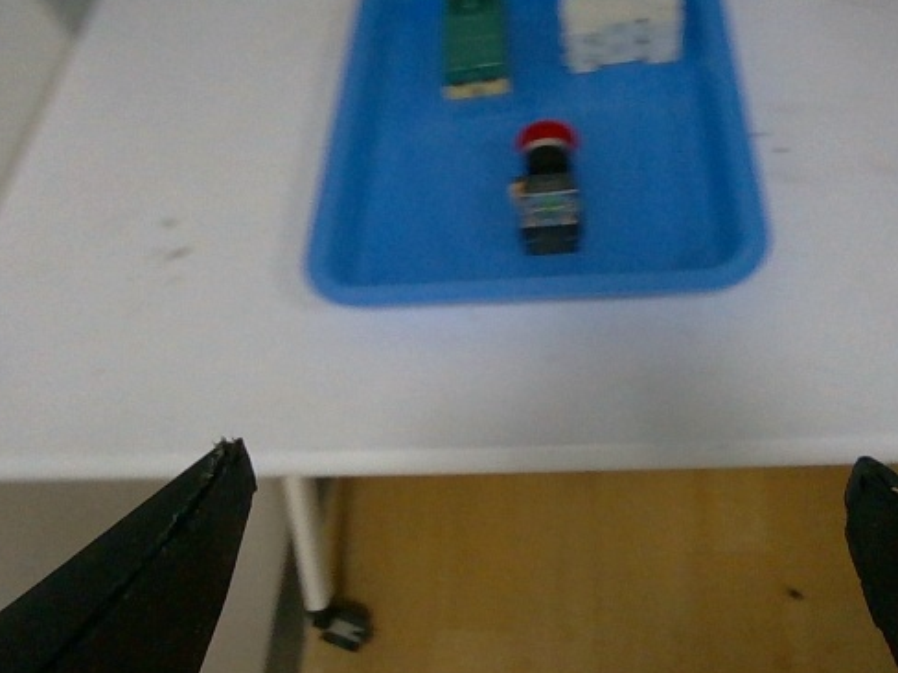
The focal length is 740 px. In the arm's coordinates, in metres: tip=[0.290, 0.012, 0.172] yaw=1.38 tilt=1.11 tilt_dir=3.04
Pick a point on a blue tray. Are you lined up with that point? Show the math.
Blue tray: at (416, 216)
Spot straight below the gripper: (582, 669)
Error right in the picture: about -0.085 m
Error up in the picture: about 0.261 m
Picture right, in the arm's axes = (cos(yaw), sin(yaw)) = (cos(1.38), sin(1.38)) = (0.190, 0.982)
Picture up, in the arm's axes = (-sin(yaw), cos(yaw)) = (-0.982, 0.190)
Move = error right * picture right + error up * picture up = -0.085 * (0.190, 0.982) + 0.261 * (-0.982, 0.190) = (-0.272, -0.034) m
New position = tip + move = (0.290, 0.012) + (-0.272, -0.034) = (0.018, -0.022) m
Distance to move = sqrt((-0.272)^2 + (-0.034)^2) = 0.274 m
Lined up (within 0.02 m)? 0.274 >= 0.02, so no
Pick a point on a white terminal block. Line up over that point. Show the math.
White terminal block: at (624, 17)
Spot straight below the gripper: (582, 669)
Error right in the picture: about 0.057 m
Error up in the picture: about 0.375 m
Picture right, in the arm's axes = (cos(yaw), sin(yaw)) = (cos(1.38), sin(1.38)) = (0.190, 0.982)
Picture up, in the arm's axes = (-sin(yaw), cos(yaw)) = (-0.982, 0.190)
Move = error right * picture right + error up * picture up = 0.057 * (0.190, 0.982) + 0.375 * (-0.982, 0.190) = (-0.357, 0.127) m
New position = tip + move = (0.290, 0.012) + (-0.357, 0.127) = (-0.067, 0.139) m
Distance to move = sqrt((-0.357)^2 + 0.127^2) = 0.379 m
Lined up before the move (within 0.02 m)? 0.379 >= 0.02, so no
